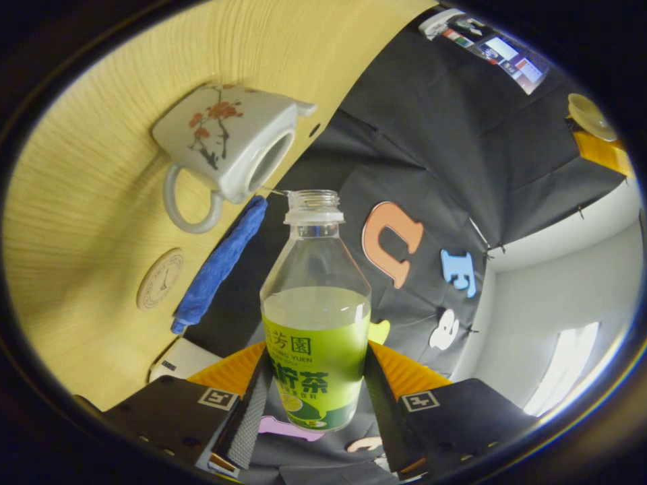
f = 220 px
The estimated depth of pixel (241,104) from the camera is 8.4 centimeters.
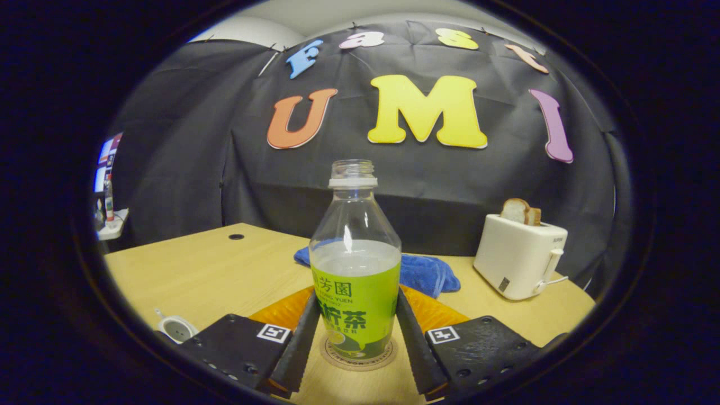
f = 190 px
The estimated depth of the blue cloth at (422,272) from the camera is 27.0 centimeters.
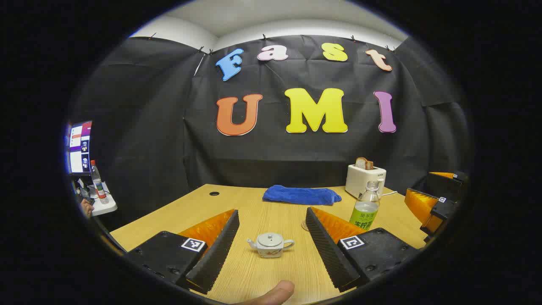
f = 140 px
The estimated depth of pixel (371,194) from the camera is 19.6 centimeters.
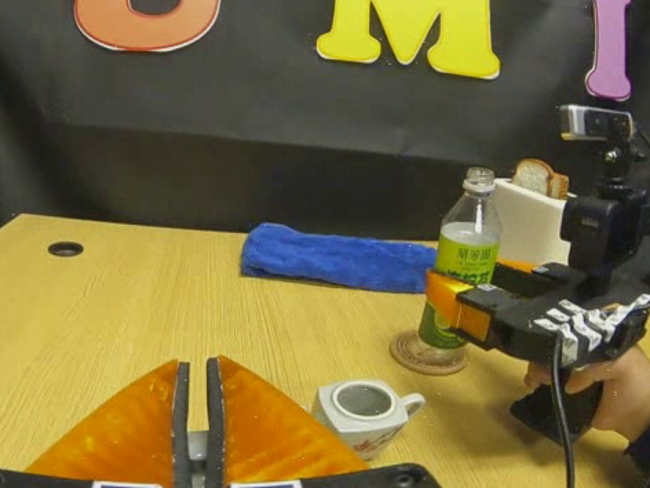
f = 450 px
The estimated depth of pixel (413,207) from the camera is 79.8 centimeters.
